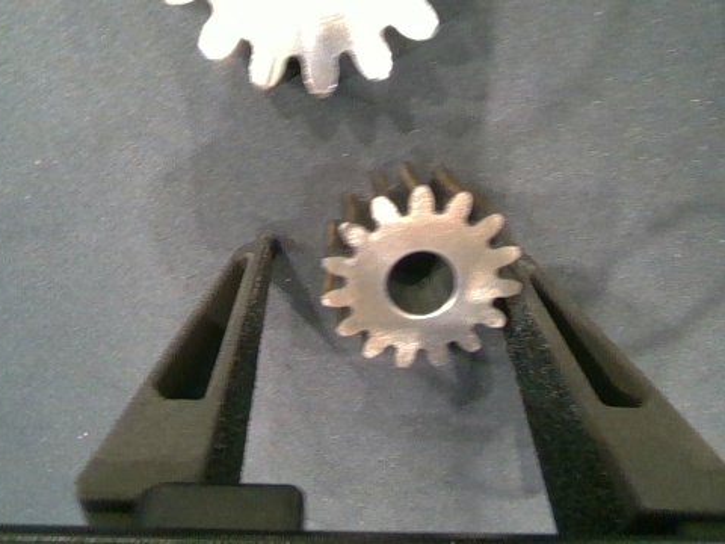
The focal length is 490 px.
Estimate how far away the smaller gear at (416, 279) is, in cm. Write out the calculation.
True span ≈ 3.7 cm
Edge pixels: (360, 333), (481, 219)
Span in pixels = sqrt((481 - 360)^2 + (333 - 219)^2) = 166 px
Depth = focal length * true span / span in pixels = 490 * 3.7 / 166 = 10.9 cm
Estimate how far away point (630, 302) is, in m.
0.135
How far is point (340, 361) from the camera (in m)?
0.142
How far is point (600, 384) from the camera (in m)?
0.086
